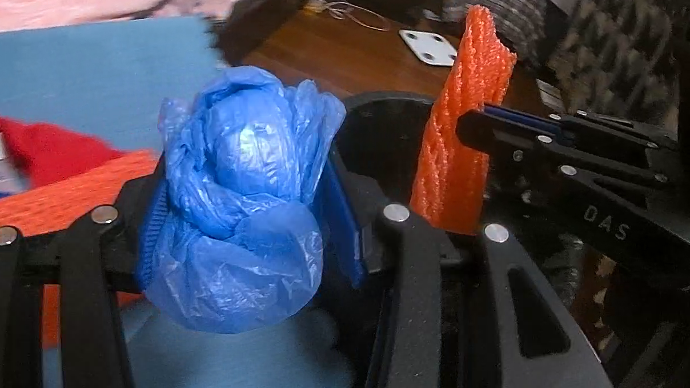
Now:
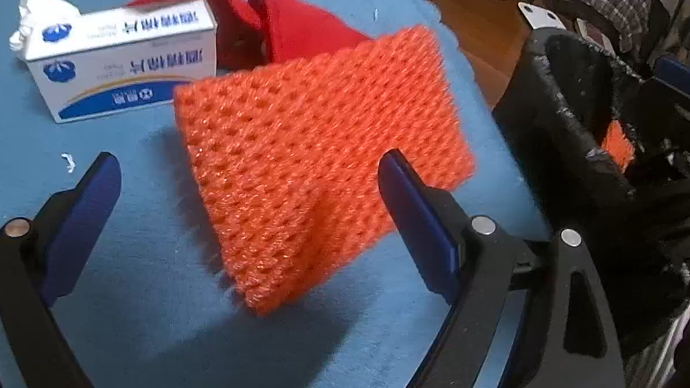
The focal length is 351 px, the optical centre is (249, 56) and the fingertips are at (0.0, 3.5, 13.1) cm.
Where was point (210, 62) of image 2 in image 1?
[6, 179]
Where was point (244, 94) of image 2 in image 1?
[5, 213]
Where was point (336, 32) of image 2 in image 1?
[88, 154]
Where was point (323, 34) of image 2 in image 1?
[75, 158]
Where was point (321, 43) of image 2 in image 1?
[72, 166]
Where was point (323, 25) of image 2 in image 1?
[78, 150]
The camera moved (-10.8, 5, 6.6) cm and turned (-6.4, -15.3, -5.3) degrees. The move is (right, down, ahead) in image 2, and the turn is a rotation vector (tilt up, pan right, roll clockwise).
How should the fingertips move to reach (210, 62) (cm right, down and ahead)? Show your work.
In image 1: (6, 179)
Lens distortion: too large to triangulate
Depth ~ 19.7 cm
Right of the camera = (x - centre x) * depth / focal length = (210 - 249) * 19.7 / 351 = -2.2 cm
Down from the camera = (y - centre y) * depth / focal length = (62 - 56) * 19.7 / 351 = 0.3 cm
From the fingertips = (right, down, depth) - fingertips = (-2.2, 0.3, 19.7) - (0.0, 3.5, 13.1) = (-2.2, -3.2, 6.6) cm
If I closed now, would that point be between the fingertips? no
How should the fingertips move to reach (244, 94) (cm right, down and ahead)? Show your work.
In image 1: (5, 213)
Lens distortion: too large to triangulate
Depth ~ 14.4 cm
Right of the camera = (x - centre x) * depth / focal length = (244 - 249) * 14.4 / 351 = -0.2 cm
Down from the camera = (y - centre y) * depth / focal length = (94 - 56) * 14.4 / 351 = 1.6 cm
From the fingertips = (right, down, depth) - fingertips = (-0.2, 1.6, 14.4) - (0.0, 3.5, 13.1) = (-0.2, -1.9, 1.3) cm
If I closed now, would that point be between the fingertips? no
